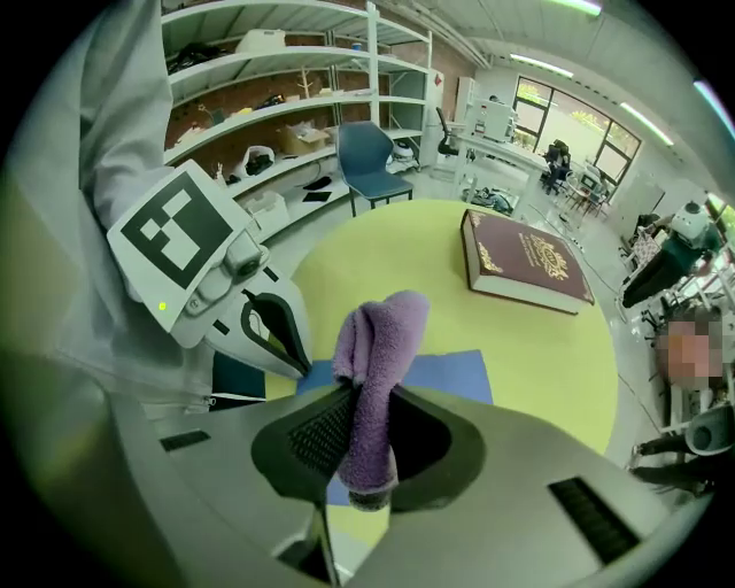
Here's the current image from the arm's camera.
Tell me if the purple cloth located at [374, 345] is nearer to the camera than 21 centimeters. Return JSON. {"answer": true}
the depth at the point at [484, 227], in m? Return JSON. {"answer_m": 0.237}
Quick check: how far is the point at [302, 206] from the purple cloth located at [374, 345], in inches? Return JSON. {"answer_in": 67.9}
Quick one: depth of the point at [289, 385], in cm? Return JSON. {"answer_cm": 17.5}
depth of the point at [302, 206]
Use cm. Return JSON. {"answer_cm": 143.6}
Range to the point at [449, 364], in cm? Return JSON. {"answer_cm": 18.1}
